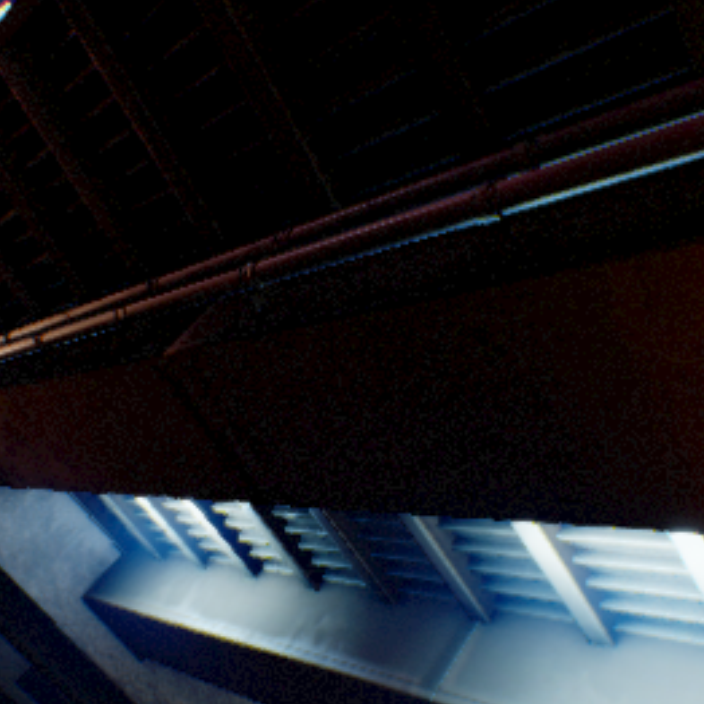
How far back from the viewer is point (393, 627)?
464 inches

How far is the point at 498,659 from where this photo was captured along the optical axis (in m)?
10.3

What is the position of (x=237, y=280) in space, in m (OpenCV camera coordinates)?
(-1.05, -0.61, 7.72)

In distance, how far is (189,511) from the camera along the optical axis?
15690mm

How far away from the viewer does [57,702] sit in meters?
37.7

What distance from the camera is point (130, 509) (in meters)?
17.2

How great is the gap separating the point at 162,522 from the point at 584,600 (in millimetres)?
8896

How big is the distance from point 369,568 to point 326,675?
1716 millimetres

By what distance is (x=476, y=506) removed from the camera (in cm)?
696

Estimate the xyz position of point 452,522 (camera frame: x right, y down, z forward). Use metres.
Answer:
(1.18, 2.11, 10.40)

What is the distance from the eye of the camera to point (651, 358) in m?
4.97

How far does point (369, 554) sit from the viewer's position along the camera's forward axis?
12.1 m

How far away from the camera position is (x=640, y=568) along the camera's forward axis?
8.79 m

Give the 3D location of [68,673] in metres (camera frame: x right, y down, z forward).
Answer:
(-6.66, 7.55, 19.13)
